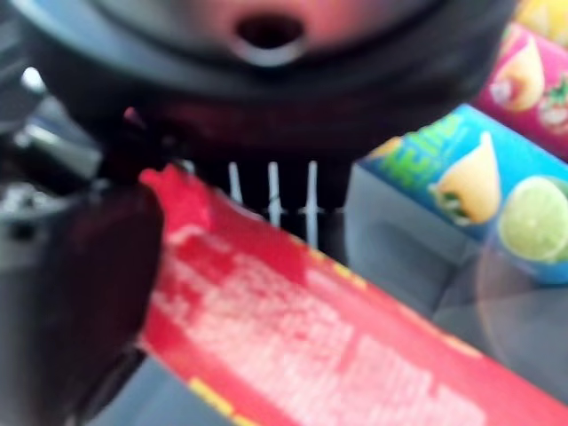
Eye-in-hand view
Input: dist the point at (168, 325) to the point at (90, 150) in inches?
Output: 2.1
Input: Compute the norm of the vector from the point at (138, 140) to the point at (77, 408). [inches]
Output: 2.8
Input: How much distance separates the camera from the point at (172, 361) in inches?
Output: 3.2
Input: Need depth of the point at (41, 351) from the camera. [inches]
Output: 2.3
Input: In this picture, how far from the camera is the point at (90, 150) in inches?
Output: 2.5
